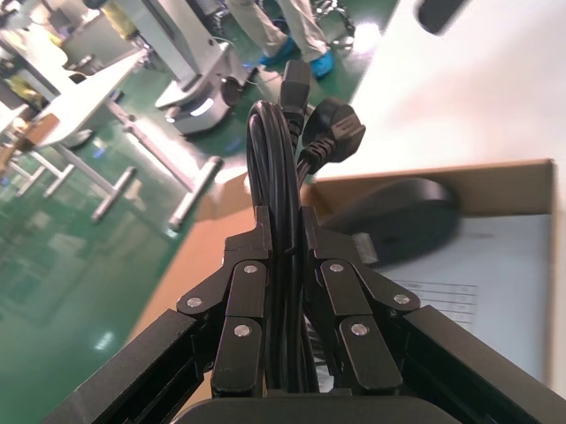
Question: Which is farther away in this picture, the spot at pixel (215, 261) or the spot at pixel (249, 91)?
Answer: I think the spot at pixel (249, 91).

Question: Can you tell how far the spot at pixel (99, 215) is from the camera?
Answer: The camera is 8.3 ft from the spot at pixel (99, 215).

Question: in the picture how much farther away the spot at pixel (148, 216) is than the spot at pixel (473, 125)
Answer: By about 6.0 ft.

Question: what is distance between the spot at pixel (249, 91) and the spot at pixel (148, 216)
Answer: Best guess: 3.4 ft.

